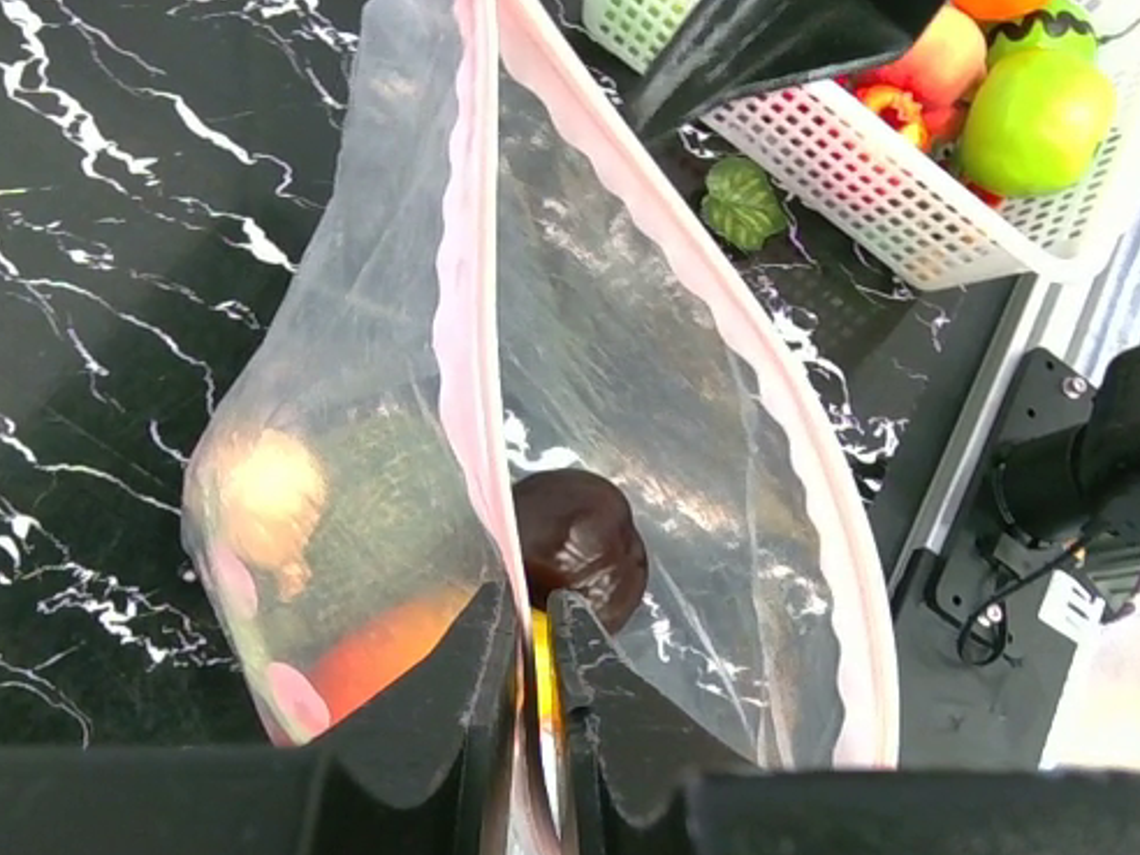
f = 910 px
0.098 metres wide hole, the green apple at (1039, 121) pass or not

yes

camera to the white basket distance pls
Use m. Digits only.

0.493

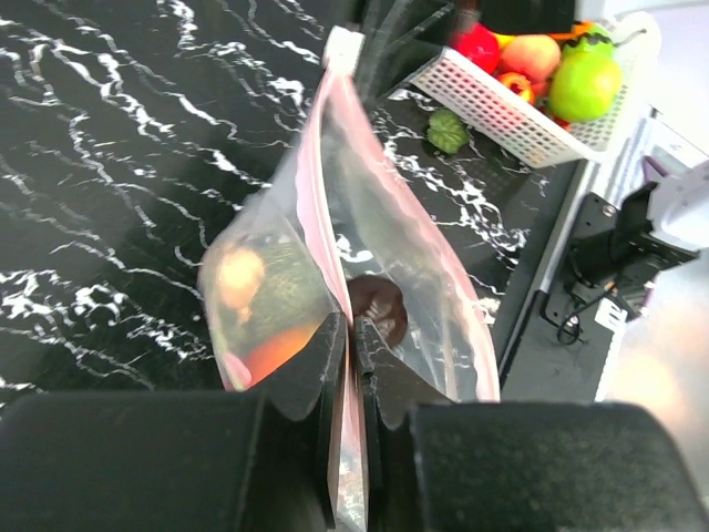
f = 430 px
camera to the red apple at (533, 55) distance pls
Use m. Digits only.

0.521

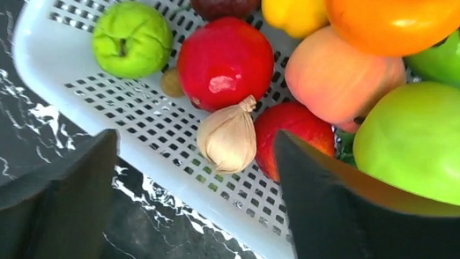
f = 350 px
camera to the green apple at (131, 43) distance pls
Use m. Digits only.

0.273

